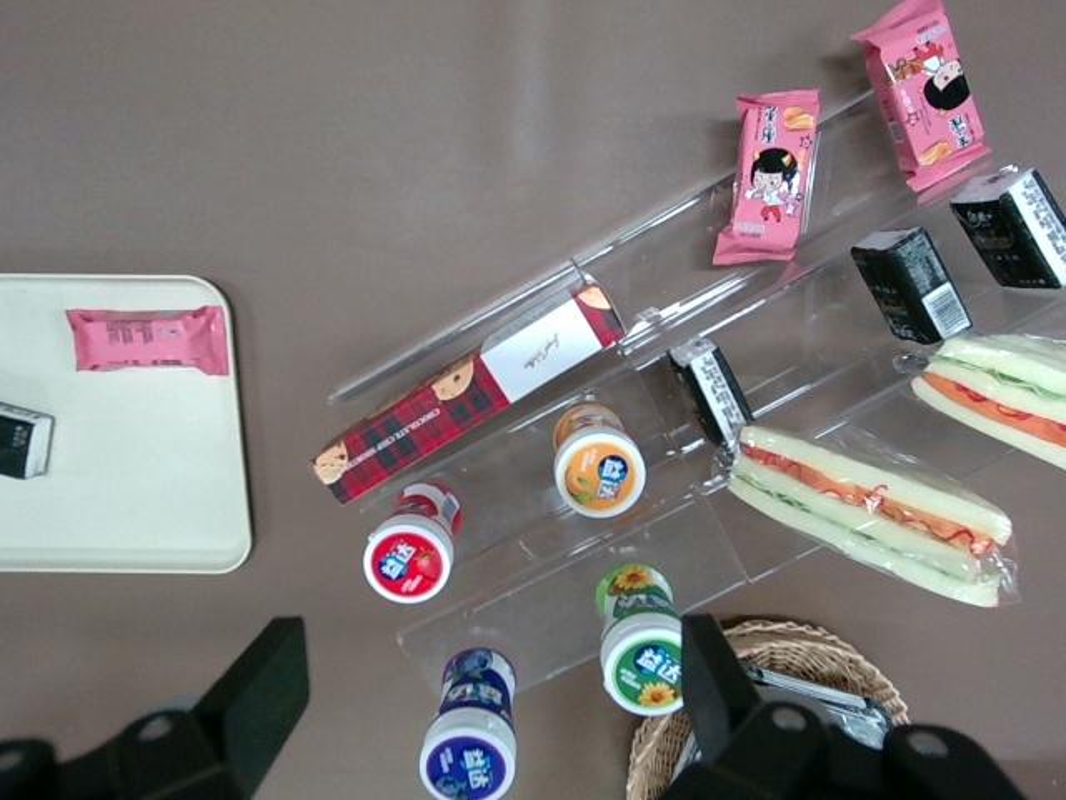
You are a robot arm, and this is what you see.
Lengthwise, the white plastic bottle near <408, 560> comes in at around 0.088 meters.
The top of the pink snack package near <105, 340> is 0.040 meters above the work surface.
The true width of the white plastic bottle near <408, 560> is 0.049 meters.
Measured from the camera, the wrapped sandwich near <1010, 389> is 0.355 meters away.
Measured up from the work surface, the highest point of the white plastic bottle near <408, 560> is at 0.172 meters.
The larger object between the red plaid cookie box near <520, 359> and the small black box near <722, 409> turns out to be the red plaid cookie box.
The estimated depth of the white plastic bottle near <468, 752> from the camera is 0.360 meters.
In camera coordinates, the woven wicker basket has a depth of 0.573 meters.
